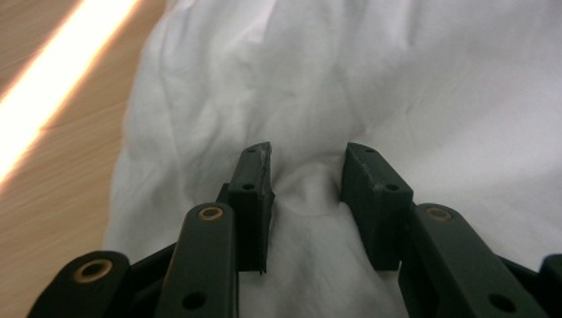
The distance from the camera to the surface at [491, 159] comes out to 10.4 centimeters.
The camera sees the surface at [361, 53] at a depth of 12.3 centimeters.
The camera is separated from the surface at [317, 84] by 12.1 centimeters.
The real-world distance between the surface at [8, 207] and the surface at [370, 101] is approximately 17.7 centimeters.
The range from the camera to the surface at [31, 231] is 13.2 centimeters.
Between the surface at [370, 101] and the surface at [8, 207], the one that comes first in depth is the surface at [370, 101].
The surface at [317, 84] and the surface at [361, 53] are 2.4 centimeters apart.
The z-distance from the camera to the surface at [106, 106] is 15.4 centimeters.
